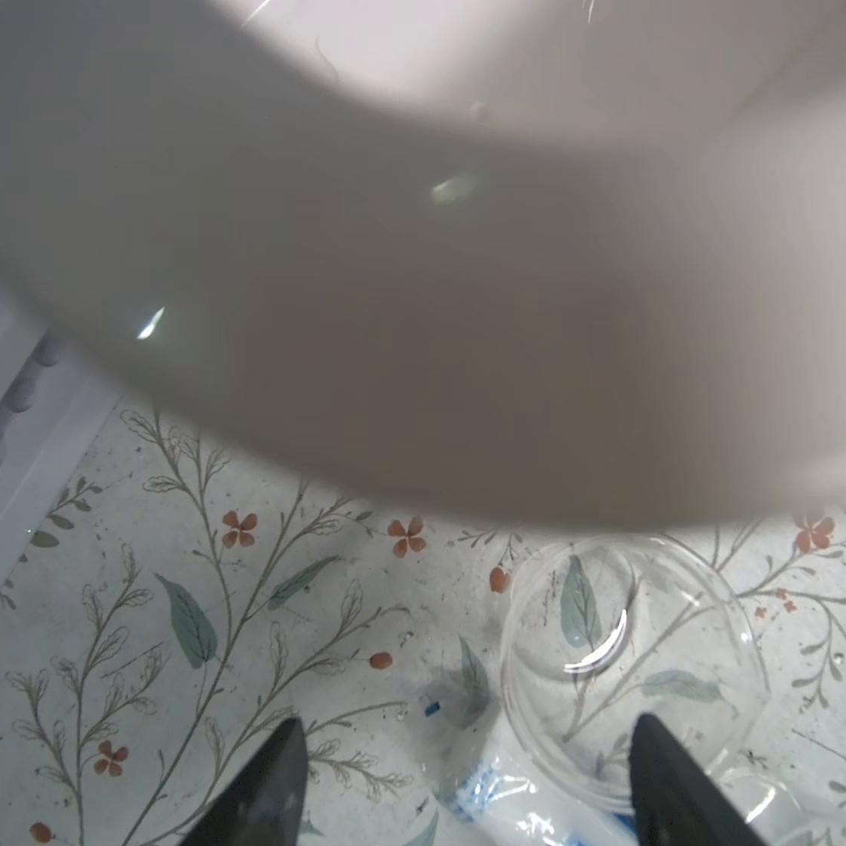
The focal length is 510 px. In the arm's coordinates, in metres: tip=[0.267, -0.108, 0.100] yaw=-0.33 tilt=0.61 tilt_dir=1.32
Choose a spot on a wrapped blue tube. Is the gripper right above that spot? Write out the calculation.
Wrapped blue tube: at (557, 835)
Spot straight below the gripper: (476, 643)
Offset right in the picture ≈ 0.024 m
Offset up in the picture ≈ -0.045 m
Picture right, in the arm's axes = (cos(yaw), sin(yaw)) = (cos(-0.33), sin(-0.33)) = (0.946, -0.324)
Picture up, in the arm's axes = (-sin(yaw), cos(yaw)) = (0.324, 0.946)
Move = offset right × picture right + offset up × picture up = 0.024 × (0.946, -0.324) + (-0.045) × (0.324, 0.946) = (0.008, -0.050) m
Target = tip + move = (0.267, -0.108) + (0.008, -0.050) = (0.275, -0.158) m
Length of the move = √(0.008² + (-0.050)²) = 0.051 m
Lined up (within 0.02 m)? 0.051 ≥ 0.02, so no
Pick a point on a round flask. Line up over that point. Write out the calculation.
Round flask: at (627, 654)
Spot straight below the gripper: (476, 643)
Offset right in the picture ≈ 0.053 m
Offset up in the picture ≈ -0.003 m
Picture right, in the arm's axes = (cos(yaw), sin(yaw)) = (cos(-0.33), sin(-0.33)) = (0.946, -0.324)
Picture up, in the arm's axes = (-sin(yaw), cos(yaw)) = (0.324, 0.946)
Move = offset right × picture right + offset up × picture up = 0.053 × (0.946, -0.324) + (-0.003) × (0.324, 0.946) = (0.049, -0.020) m
Target = tip + move = (0.267, -0.108) + (0.049, -0.020) = (0.316, -0.128) m
Length of the move = √(0.049² + (-0.020)²) = 0.053 m
Already lined up (within 0.02 m)? 0.053 ≥ 0.02, so no
